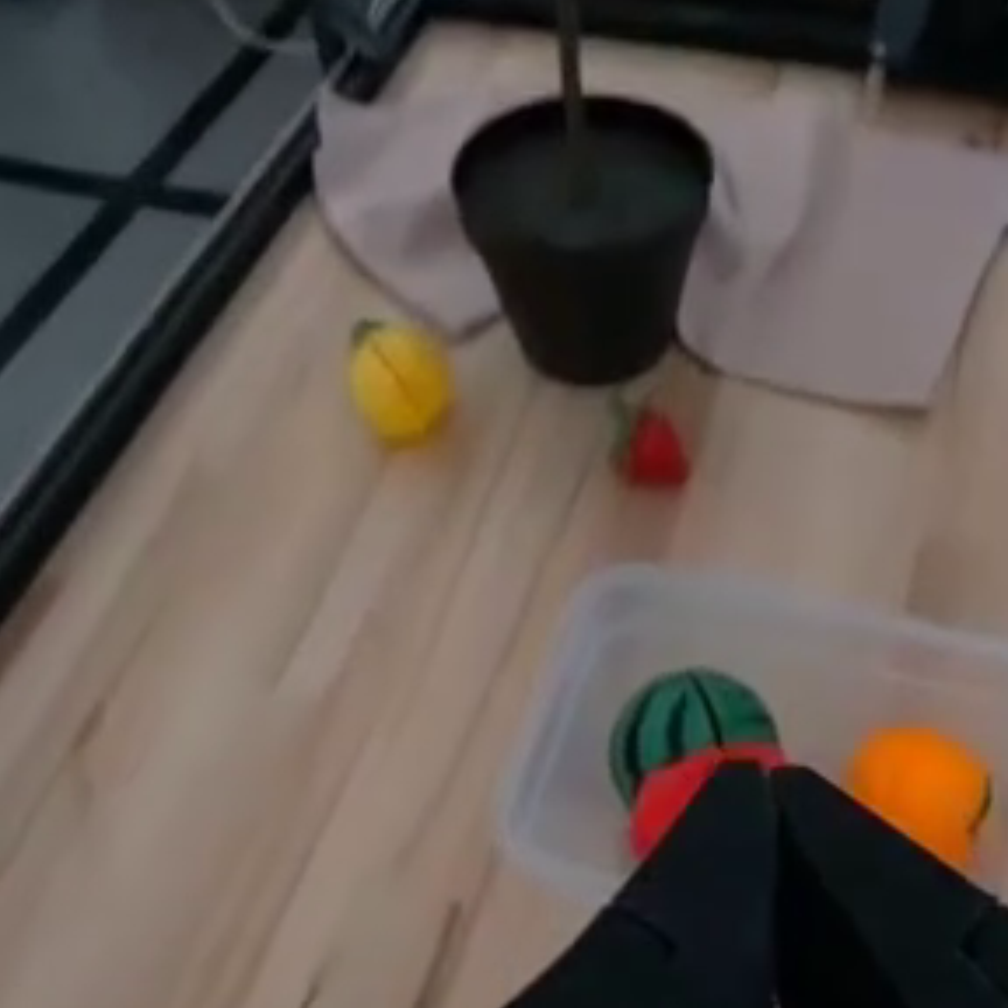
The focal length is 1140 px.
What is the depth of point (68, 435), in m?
0.538
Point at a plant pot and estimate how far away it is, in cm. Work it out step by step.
Pixel: (582, 239)
Endpoints: (470, 241), (694, 241)
Size in pixels = 694 - 470 = 224 px
Physical size ≈ 10.0 cm
Depth = focal length × physical size / size in pixels = 1140 × 10.0 / 224 = 50.9 cm
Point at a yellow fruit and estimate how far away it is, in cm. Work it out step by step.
Pixel: (397, 362)
Endpoints: (400, 327), (400, 442)
Size in pixels = 442 - 327 = 115 px
Physical size ≈ 5.4 cm
Depth = focal length × physical size / size in pixels = 1140 × 5.4 / 115 = 53.5 cm
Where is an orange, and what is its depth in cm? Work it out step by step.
Pixel: (918, 778)
Endpoints: (864, 740), (978, 822)
Size in pixels = √((978 - 864)² + (822 - 740)²) = 140 px
Physical size ≈ 4.8 cm
Depth = focal length × physical size / size in pixels = 1140 × 4.8 / 140 = 39.1 cm
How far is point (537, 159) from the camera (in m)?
0.537
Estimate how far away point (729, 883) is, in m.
0.078
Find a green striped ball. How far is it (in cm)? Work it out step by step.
Pixel: (694, 712)
Endpoints: (610, 754), (753, 696)
Size in pixels = √((753 - 610)² + (754 - 696)²) = 154 px
Physical size ≈ 5.5 cm
Depth = focal length × physical size / size in pixels = 1140 × 5.5 / 154 = 40.7 cm
